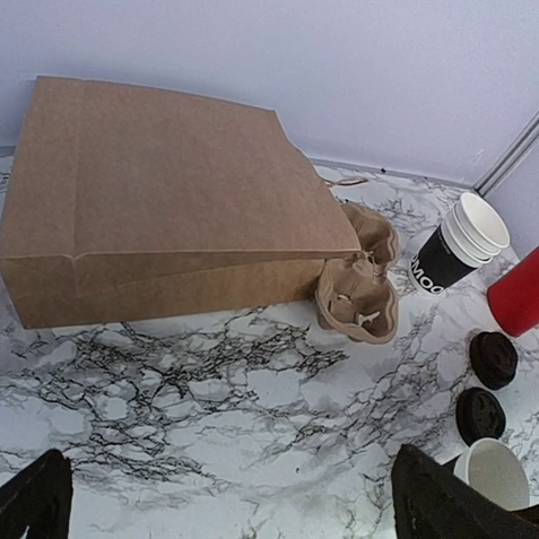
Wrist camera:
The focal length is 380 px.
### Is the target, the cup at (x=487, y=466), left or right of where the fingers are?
Right

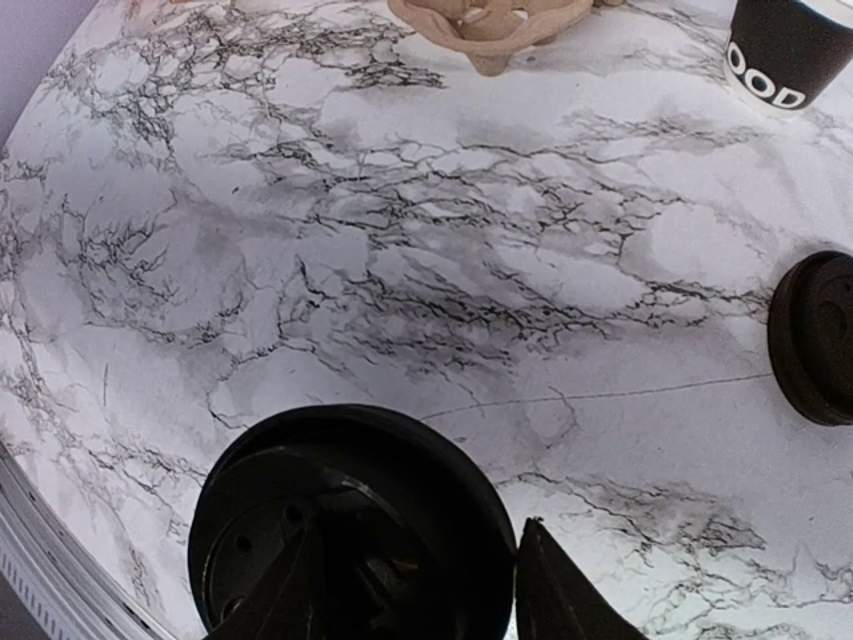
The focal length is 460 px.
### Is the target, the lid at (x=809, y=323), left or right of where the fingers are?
Right

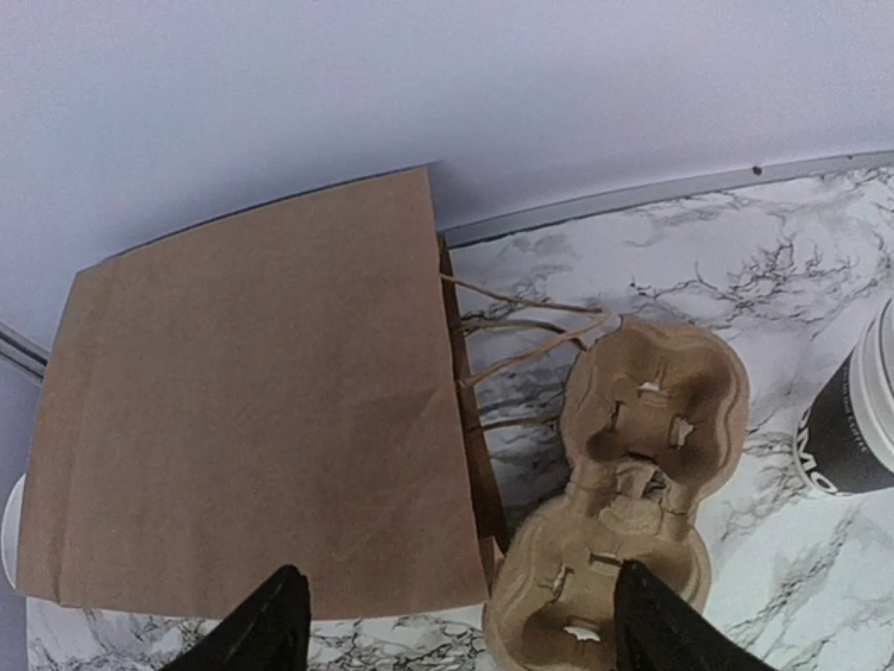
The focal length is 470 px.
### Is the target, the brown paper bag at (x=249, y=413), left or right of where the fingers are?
Left

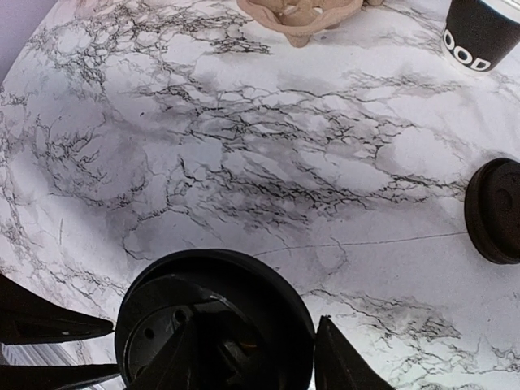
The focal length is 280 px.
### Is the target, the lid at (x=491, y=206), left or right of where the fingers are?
Right

